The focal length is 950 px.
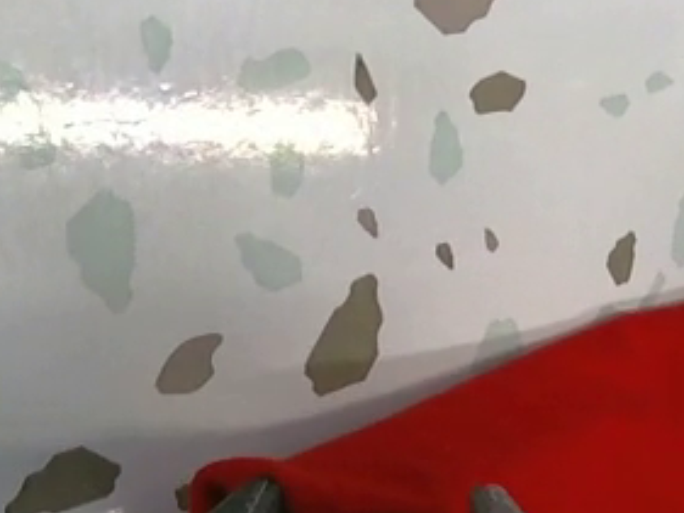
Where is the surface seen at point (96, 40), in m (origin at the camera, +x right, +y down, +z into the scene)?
(-0.039, -0.035, 0.161)

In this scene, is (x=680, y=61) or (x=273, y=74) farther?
(x=680, y=61)

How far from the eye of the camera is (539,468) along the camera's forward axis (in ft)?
0.654

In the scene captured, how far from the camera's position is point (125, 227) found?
165mm

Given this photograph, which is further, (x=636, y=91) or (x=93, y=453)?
(x=636, y=91)

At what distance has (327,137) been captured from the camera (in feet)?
0.594

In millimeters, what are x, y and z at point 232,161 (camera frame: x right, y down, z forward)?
(-19, -16, 173)

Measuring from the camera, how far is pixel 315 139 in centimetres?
18.0

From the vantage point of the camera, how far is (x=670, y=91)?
22.1 cm

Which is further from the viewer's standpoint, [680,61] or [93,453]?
[680,61]

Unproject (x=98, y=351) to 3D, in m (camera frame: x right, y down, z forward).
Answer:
(-0.041, 0.016, 0.165)

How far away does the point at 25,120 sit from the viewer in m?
0.157

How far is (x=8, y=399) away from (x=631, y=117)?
0.475ft

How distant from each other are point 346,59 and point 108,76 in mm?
44

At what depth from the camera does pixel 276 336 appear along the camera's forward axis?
180mm

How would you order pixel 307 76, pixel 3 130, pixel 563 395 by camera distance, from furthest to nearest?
1. pixel 563 395
2. pixel 307 76
3. pixel 3 130

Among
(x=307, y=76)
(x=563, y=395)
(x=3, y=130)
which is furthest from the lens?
(x=563, y=395)

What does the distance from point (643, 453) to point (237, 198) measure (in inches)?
4.46

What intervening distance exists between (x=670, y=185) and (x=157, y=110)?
12.4 centimetres

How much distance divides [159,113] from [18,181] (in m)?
0.026

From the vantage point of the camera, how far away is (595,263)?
215mm

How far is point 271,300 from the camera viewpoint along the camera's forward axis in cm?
17.9

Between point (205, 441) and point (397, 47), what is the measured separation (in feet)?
0.272
